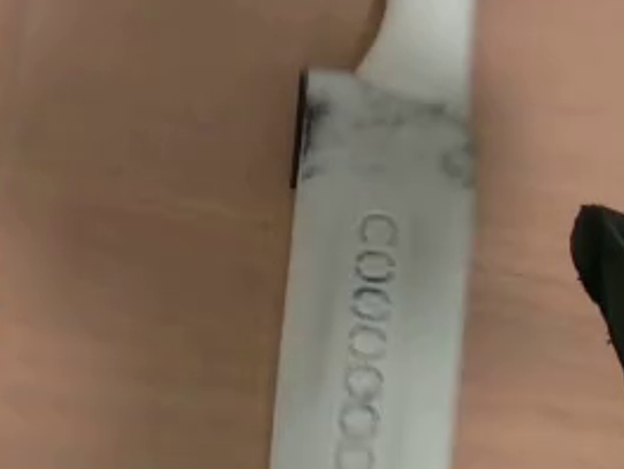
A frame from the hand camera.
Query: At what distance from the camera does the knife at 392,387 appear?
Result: Approximately 0.208 m.
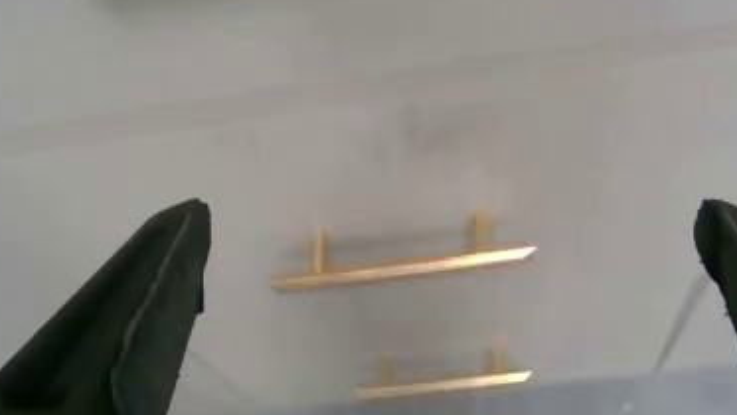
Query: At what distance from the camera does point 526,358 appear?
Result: Approximately 0.619 m.
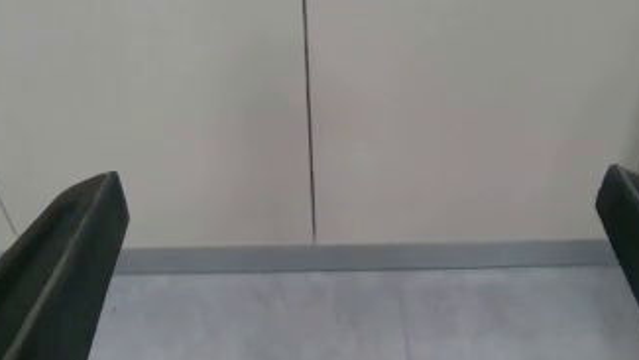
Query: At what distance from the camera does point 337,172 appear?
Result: Approximately 0.842 m.
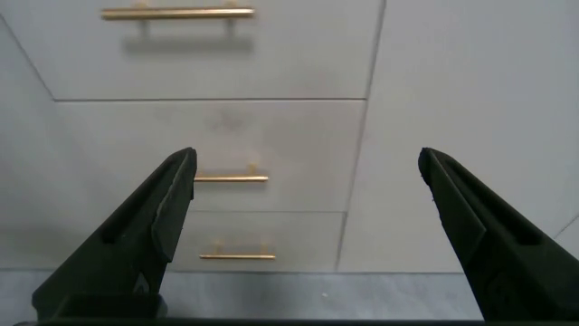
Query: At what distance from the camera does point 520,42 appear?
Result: Approximately 0.327 m.
